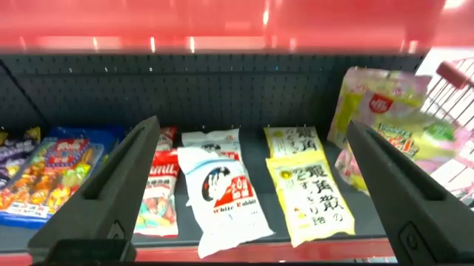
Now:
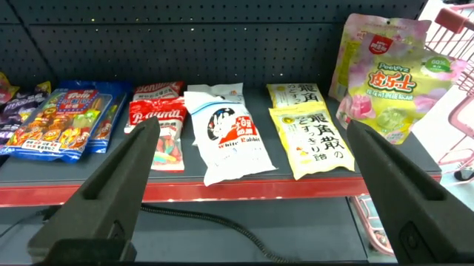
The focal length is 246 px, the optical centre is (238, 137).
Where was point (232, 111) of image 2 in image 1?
[228, 171]
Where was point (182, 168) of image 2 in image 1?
[176, 231]
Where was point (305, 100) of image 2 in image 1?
[303, 148]
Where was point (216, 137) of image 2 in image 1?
[211, 199]
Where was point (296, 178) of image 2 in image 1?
[294, 245]
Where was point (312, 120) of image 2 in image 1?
[310, 174]
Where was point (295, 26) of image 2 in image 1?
[292, 76]
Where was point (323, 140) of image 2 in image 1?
[322, 199]
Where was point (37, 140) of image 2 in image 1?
[23, 203]
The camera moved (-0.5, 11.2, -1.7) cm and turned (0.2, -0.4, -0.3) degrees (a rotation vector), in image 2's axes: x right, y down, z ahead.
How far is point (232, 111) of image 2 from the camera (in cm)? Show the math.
Same point in image 1: (228, 171)
Lens distortion: small
Corrected for the turn = (228, 171) rotated by (-0.2, 0.4, 0.3) degrees = (230, 172)
Disparity in y = 172 - 111 = 61 px
Pixels from centre = 172 - 137 = 35 px
Depth = (focal length × move down - pixels from centre × move ahead) / disparity = (246 × 11.2 - 35 × (-1.7)) / 61 = (2755.2 - (-59.5)) / 61 = 2814.7 / 61 = 46.1 cm
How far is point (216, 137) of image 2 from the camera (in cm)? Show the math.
Same point in image 1: (211, 199)
Lens distortion: small
Corrected for the turn = (211, 199) rotated by (-0.2, 0.4, 0.3) degrees = (212, 200)
Disparity in y = 200 - 137 = 63 px
Pixels from centre = 200 - 137 = 63 px
Depth = (focal length × move down - pixels from centre × move ahead) / disparity = (246 × 11.2 - 63 × (-1.7)) / 63 = (2755.2 - (-107.1)) / 63 = 2862.3 / 63 = 45.4 cm
